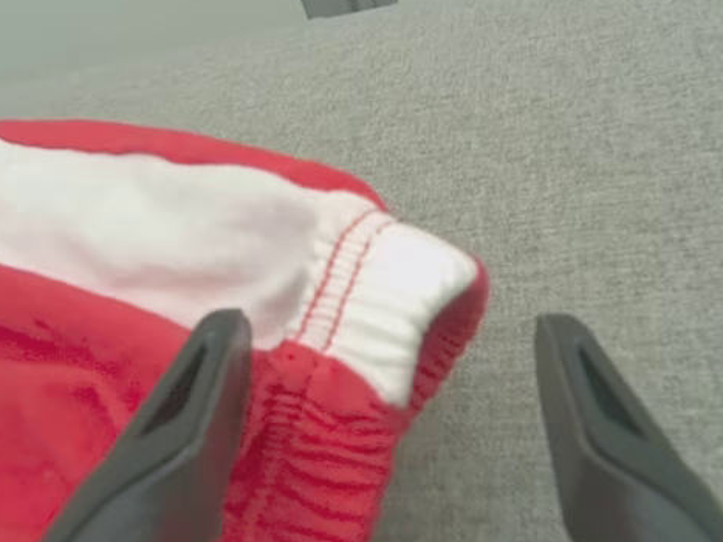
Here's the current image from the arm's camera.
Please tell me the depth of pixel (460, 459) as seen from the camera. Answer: Looks like 12.7 centimeters.
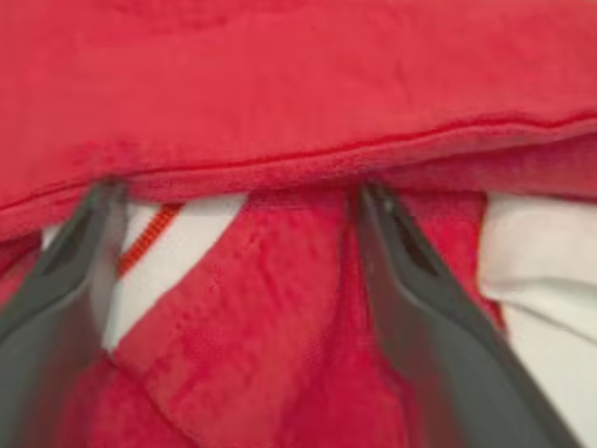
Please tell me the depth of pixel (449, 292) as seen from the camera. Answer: Looks like 8.4 centimeters.
